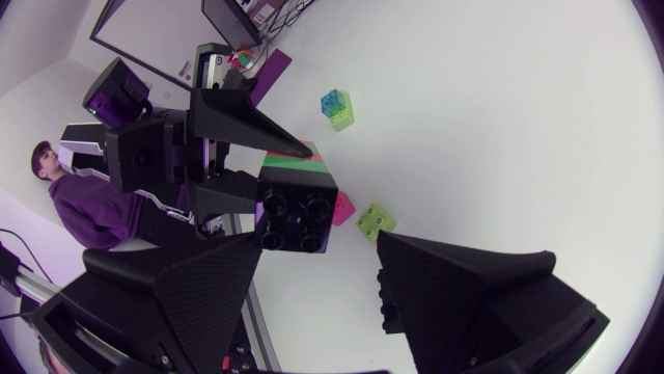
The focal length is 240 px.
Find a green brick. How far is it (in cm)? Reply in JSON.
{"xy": [375, 221], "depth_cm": 23.5}
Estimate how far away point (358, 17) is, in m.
0.472
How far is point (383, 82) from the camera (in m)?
0.333
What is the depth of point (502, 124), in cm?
18.8
